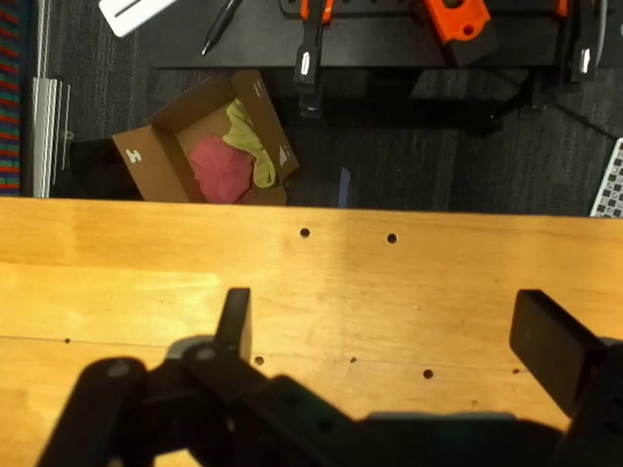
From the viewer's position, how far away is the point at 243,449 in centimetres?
9.5

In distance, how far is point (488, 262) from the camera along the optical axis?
465 mm

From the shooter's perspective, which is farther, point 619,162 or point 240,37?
point 619,162

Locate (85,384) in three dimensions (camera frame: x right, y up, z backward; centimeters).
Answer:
(-4.7, -3.2, -10.0)

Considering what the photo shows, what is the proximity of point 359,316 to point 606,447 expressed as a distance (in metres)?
0.403

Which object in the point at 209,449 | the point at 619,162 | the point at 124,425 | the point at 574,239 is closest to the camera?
the point at 124,425

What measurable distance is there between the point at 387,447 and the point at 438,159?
55.90 inches

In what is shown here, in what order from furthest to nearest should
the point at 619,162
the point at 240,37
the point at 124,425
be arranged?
the point at 619,162 → the point at 240,37 → the point at 124,425

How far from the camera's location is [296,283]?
0.482 m

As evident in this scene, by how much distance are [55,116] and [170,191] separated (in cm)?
52.6

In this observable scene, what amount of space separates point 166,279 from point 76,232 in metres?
0.107

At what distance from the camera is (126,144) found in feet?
4.216

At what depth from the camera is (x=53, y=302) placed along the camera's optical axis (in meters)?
0.506

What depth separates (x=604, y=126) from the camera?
4.568 ft

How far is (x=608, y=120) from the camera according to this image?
139.1cm

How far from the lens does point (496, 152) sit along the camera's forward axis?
55.76 inches

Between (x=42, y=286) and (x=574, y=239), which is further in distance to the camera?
(x=42, y=286)

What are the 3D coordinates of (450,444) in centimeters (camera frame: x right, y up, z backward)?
(2.5, -3.8, -8.9)

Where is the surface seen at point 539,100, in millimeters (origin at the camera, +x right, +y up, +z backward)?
(228, 134, -501)

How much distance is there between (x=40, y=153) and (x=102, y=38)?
414 mm

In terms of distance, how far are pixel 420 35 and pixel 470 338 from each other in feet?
0.957

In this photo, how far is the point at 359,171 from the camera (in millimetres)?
1451
